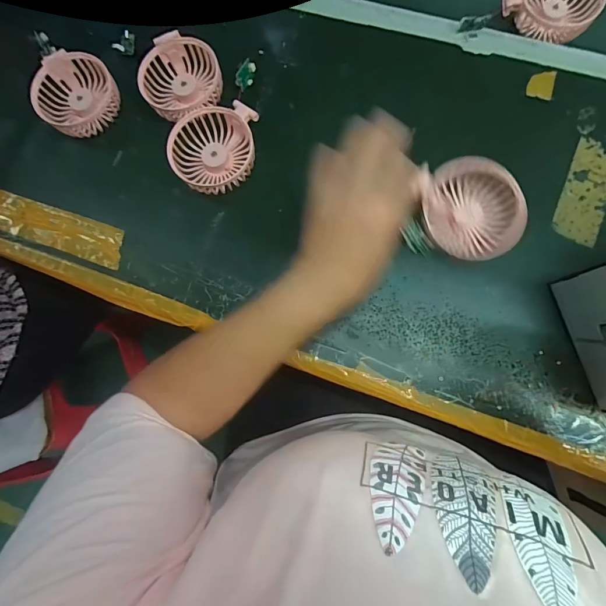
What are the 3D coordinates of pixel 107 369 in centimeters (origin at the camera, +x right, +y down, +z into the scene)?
(-51.8, 17.7, 94.2)

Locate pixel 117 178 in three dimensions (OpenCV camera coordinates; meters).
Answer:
(-0.215, -0.145, 0.412)

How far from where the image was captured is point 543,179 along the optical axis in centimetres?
37.3

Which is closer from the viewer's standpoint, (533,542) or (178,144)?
(533,542)

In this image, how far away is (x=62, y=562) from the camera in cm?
17.7

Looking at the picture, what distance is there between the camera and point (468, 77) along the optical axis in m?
0.401

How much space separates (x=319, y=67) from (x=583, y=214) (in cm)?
32.9

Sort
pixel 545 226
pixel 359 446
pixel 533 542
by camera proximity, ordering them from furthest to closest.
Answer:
pixel 545 226
pixel 359 446
pixel 533 542

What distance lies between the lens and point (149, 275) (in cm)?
38.6

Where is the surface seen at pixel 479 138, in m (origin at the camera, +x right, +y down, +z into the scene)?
(0.199, -0.186, 0.402)

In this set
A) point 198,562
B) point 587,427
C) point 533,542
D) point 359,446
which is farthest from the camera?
point 587,427

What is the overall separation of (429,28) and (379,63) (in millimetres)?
72

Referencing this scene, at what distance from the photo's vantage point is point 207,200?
396mm

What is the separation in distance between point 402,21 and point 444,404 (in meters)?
0.436

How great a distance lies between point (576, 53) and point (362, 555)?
0.534 m

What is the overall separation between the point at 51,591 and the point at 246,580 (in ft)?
0.295

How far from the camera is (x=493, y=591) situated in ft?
0.640

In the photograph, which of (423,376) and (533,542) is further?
(423,376)

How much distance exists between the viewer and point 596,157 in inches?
14.46

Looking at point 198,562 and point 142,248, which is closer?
point 198,562

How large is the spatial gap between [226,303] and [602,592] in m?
0.345

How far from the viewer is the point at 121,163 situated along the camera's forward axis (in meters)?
0.414

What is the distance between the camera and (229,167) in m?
0.395
